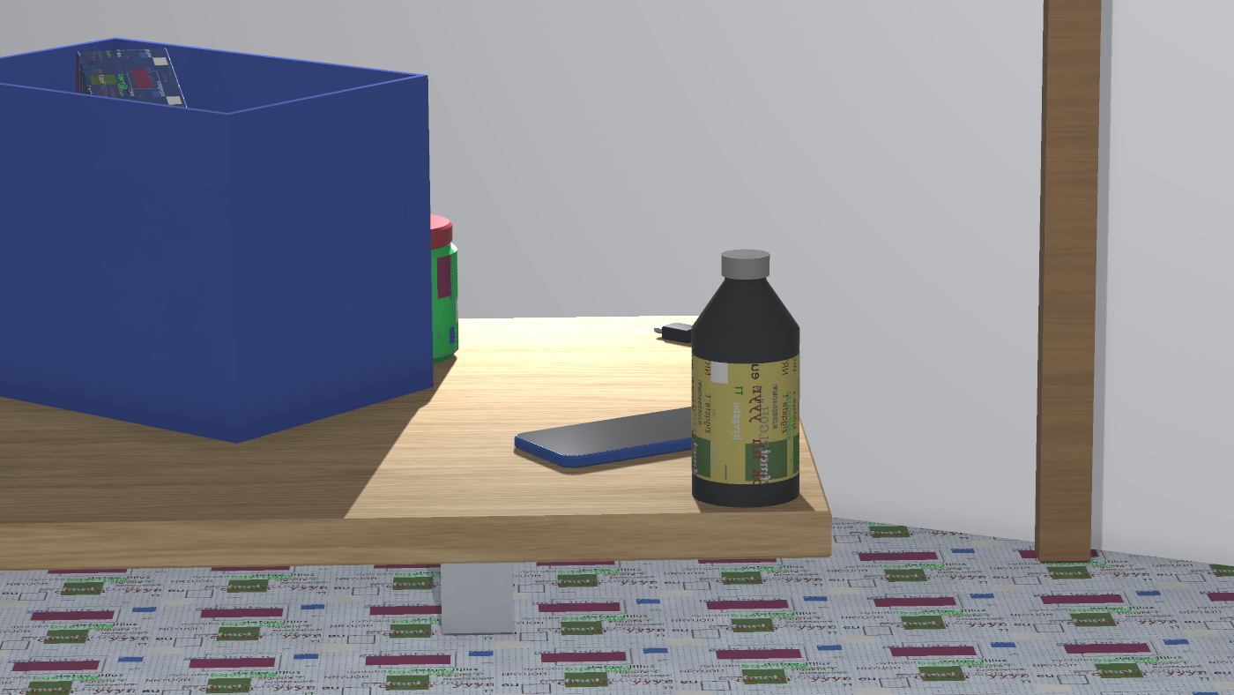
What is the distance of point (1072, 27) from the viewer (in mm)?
5470

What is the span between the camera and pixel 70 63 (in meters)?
2.973

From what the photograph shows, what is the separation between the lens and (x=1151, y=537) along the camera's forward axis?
222.93 inches

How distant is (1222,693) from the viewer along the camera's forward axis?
5.063 meters

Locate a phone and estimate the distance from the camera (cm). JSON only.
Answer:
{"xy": [611, 439], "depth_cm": 269.7}

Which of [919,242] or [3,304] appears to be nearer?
[3,304]

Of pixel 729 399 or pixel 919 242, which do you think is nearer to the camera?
pixel 729 399

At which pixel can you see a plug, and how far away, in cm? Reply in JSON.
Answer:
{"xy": [675, 332], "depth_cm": 301.2}

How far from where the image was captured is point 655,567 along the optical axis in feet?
18.472

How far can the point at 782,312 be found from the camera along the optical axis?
2.554 m

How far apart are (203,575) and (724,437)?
10.268 ft

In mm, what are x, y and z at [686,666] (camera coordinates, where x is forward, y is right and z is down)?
(5188, 87, 401)

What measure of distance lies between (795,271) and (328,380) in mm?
3071

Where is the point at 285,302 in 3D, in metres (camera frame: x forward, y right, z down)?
(2.746, -0.221, -0.030)

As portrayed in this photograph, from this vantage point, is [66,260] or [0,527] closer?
[0,527]

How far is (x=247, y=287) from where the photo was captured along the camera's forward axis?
106.89 inches

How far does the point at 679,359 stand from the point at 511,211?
3070 mm

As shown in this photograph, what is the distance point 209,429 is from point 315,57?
3.412 m

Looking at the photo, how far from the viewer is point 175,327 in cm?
274.3
